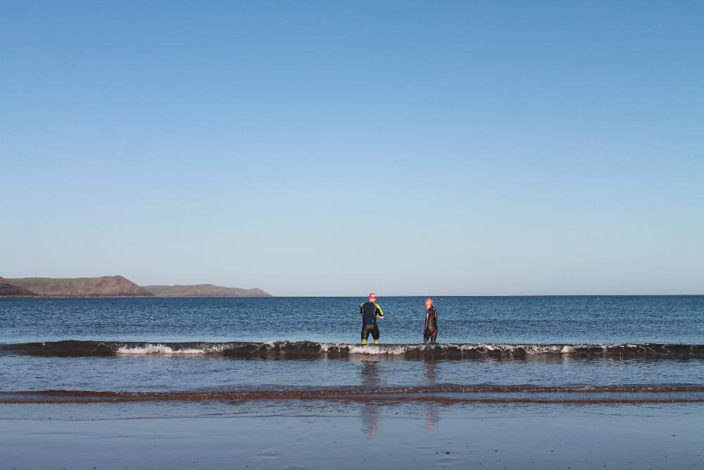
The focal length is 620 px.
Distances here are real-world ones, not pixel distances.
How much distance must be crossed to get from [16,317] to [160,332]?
1417 inches

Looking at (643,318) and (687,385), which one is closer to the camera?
(687,385)

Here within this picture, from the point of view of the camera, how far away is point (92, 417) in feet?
36.6

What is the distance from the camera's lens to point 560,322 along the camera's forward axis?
61344mm

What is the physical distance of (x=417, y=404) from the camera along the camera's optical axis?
40.2 feet

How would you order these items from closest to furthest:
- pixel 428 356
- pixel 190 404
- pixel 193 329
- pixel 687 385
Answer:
pixel 190 404, pixel 687 385, pixel 428 356, pixel 193 329

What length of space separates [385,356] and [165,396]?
10.3m

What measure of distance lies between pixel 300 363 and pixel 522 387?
817cm

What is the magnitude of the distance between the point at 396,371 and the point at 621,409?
23.6ft

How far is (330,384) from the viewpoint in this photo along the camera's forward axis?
50.5 feet

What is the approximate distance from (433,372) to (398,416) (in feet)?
22.5

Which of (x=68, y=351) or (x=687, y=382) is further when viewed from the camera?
(x=68, y=351)

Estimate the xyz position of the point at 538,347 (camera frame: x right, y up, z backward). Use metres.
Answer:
(7.05, -4.24, -23.64)

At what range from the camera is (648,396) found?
13391 mm

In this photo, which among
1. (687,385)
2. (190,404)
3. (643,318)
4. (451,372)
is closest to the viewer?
(190,404)

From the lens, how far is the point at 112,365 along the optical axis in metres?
19.8

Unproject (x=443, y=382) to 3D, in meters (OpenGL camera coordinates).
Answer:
(2.24, -3.63, -15.33)

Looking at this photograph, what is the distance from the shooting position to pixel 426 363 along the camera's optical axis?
65.7 ft

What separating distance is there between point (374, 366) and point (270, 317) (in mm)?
56225

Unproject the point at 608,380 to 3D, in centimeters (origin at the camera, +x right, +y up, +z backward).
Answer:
(651, -370, -1585)

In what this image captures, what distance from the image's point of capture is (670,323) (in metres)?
58.6

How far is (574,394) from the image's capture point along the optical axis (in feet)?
44.9

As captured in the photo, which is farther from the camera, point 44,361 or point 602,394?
point 44,361
